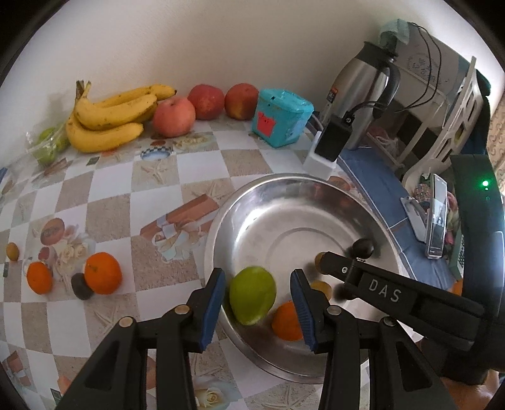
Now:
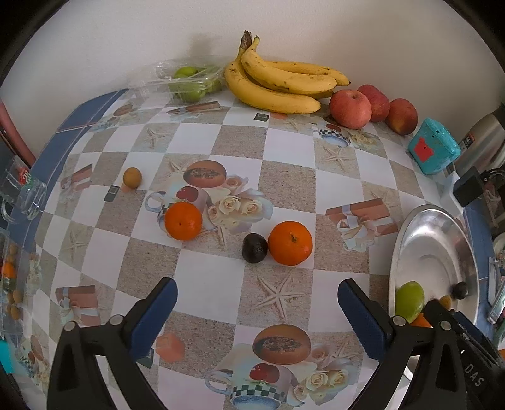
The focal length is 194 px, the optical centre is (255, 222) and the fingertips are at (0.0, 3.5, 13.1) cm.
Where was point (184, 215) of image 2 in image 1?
[35, 272]
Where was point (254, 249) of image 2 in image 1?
[81, 288]
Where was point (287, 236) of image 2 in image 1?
[88, 268]
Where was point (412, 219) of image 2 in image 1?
[235, 200]
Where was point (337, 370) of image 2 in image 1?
[203, 389]
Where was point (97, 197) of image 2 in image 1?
out of view
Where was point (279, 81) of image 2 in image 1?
[101, 121]
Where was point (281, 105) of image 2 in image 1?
[107, 142]
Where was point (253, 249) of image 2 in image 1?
[81, 288]
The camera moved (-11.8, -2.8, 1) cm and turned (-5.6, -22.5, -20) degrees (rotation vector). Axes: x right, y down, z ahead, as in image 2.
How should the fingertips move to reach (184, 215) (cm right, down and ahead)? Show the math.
Same point in image 1: (35, 272)
Lens distortion: too large to triangulate
Estimated depth ≈ 16.7 cm
Right of the camera ≈ -6.5 cm
Down from the camera ≈ -0.6 cm
From the fingertips = (right, down, depth) - fingertips = (-6.5, -0.6, 16.7) - (0.0, 3.5, 13.1) = (-6.5, -4.1, 3.6) cm
Would closing now pinch that exact spot? no
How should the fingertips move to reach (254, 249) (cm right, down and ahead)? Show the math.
Same point in image 1: (81, 288)
Lens distortion: too large to triangulate
Estimated depth ≈ 16.6 cm
Right of the camera = (x - centre x) × depth / focal length = (254 - 255) × 16.6 / 194 = -0.1 cm
Down from the camera = (y - centre y) × depth / focal length = (249 - 222) × 16.6 / 194 = 2.3 cm
From the fingertips = (right, down, depth) - fingertips = (-0.1, 2.3, 16.6) - (0.0, 3.5, 13.1) = (-0.1, -1.2, 3.5) cm
Would closing now pinch that exact spot? no
